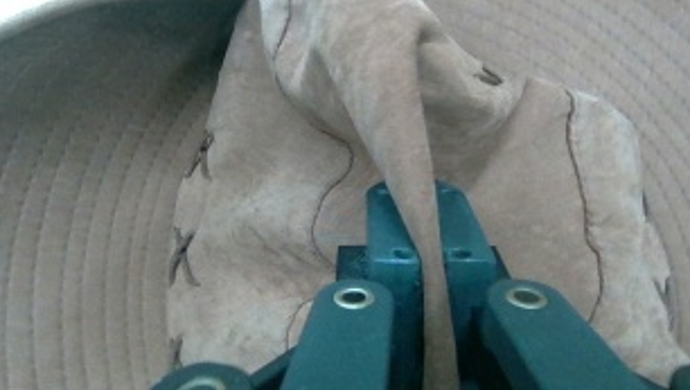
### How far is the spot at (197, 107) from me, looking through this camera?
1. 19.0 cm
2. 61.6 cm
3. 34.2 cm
1

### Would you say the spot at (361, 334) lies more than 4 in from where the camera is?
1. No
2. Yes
1

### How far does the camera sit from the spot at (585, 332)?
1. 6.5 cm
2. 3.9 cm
1

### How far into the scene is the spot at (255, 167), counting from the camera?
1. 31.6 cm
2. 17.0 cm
2

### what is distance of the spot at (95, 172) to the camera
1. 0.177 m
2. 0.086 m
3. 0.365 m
1

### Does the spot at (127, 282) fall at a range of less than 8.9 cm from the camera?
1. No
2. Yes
1

